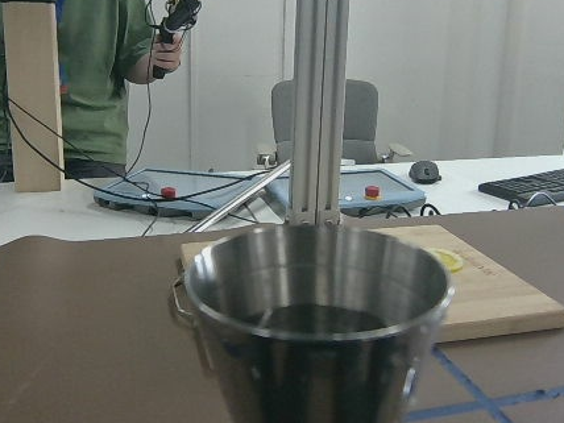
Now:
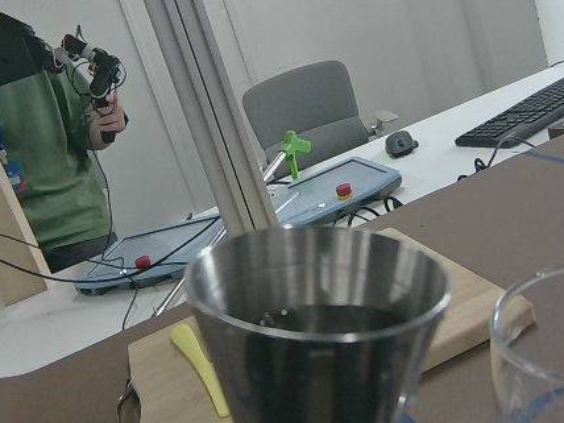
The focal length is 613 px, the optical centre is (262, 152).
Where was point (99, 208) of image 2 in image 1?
[121, 137]
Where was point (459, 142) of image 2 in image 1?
[481, 188]
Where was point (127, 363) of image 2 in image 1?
[178, 258]
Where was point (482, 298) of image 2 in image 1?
[528, 297]
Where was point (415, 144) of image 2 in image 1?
[439, 177]
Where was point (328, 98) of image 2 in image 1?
[353, 115]
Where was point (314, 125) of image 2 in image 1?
hidden
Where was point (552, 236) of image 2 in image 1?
out of view
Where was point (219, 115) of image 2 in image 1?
[325, 72]
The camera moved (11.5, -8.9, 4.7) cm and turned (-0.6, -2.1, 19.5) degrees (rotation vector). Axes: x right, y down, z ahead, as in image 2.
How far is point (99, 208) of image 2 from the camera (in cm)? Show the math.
In image 1: (121, 137)
Lens distortion: small
With the camera's turn undone = (121, 137) rotated by (0.6, 2.1, -19.5) degrees = (146, 175)
Parallax in x = 146 - 99 = 47 px
Pixels from centre = 146 - 262 = -116 px
Depth = (focal length * move right - pixels from centre * move ahead) / parallax = (613 * 11.5 - (-116) * 4.7) / 47 = (7049.5 - (-545.2)) / 47 = 7594.7 / 47 = 161.6 cm
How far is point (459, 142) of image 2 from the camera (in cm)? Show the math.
In image 1: (481, 188)
Lens distortion: small
With the camera's turn undone = (481, 188) rotated by (0.6, 2.1, -19.5) degrees = (505, 102)
Parallax in x = 505 - 459 = 46 px
Pixels from centre = 505 - 262 = 243 px
Depth = (focal length * move right - pixels from centre * move ahead) / parallax = (613 * 11.5 - 243 * 4.7) / 46 = (7049.5 - 1142.1) / 46 = 5907.4 / 46 = 128.4 cm
